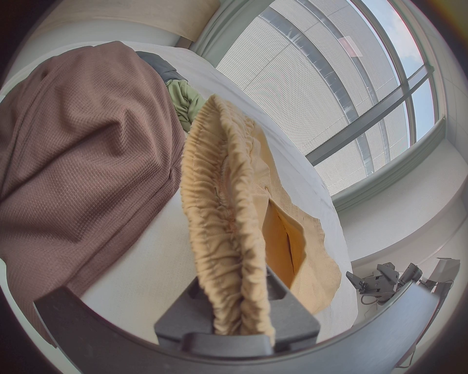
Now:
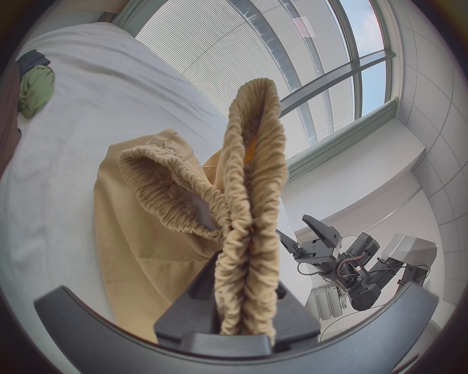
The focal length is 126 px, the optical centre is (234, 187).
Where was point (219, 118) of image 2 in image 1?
[293, 151]
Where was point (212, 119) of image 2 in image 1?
[291, 153]
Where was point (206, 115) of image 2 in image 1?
[288, 151]
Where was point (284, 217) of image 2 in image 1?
[345, 246]
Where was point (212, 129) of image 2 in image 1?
[295, 163]
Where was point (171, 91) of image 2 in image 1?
[266, 130]
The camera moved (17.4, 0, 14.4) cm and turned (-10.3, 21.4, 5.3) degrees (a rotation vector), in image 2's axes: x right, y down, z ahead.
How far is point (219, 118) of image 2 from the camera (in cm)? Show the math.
Same point in image 1: (293, 151)
Lens distortion: too large to triangulate
Estimated depth ≈ 78.6 cm
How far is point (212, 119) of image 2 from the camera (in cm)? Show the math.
Same point in image 1: (291, 153)
Lens distortion: too large to triangulate
Estimated depth ≈ 66.2 cm
